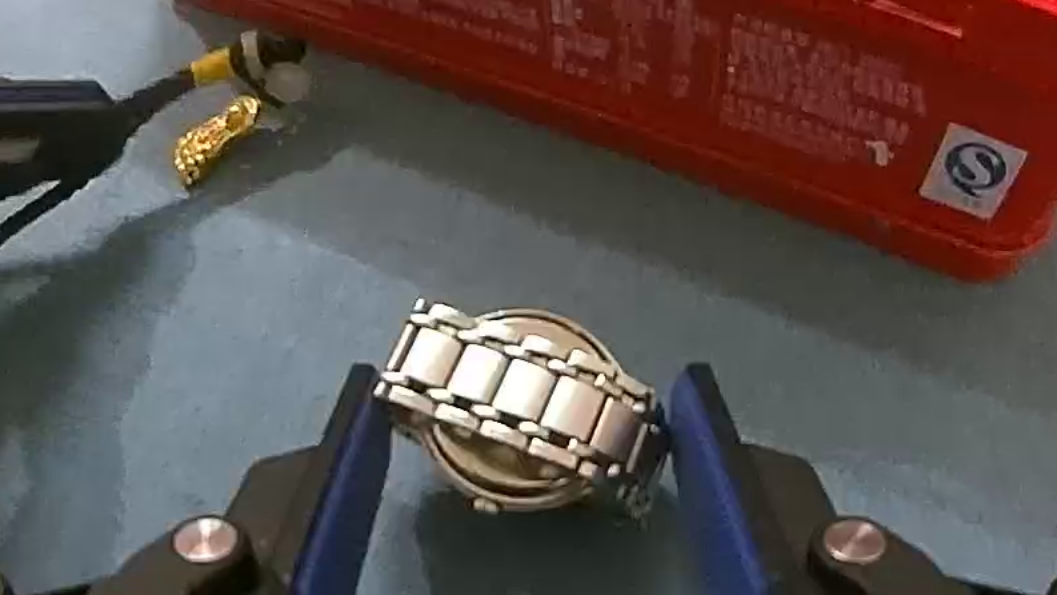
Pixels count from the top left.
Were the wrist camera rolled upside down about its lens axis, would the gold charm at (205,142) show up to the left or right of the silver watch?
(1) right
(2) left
(1) right
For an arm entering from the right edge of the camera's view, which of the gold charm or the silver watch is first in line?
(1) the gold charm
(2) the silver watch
(2) the silver watch
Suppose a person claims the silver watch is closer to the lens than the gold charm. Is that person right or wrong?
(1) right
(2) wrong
(1) right
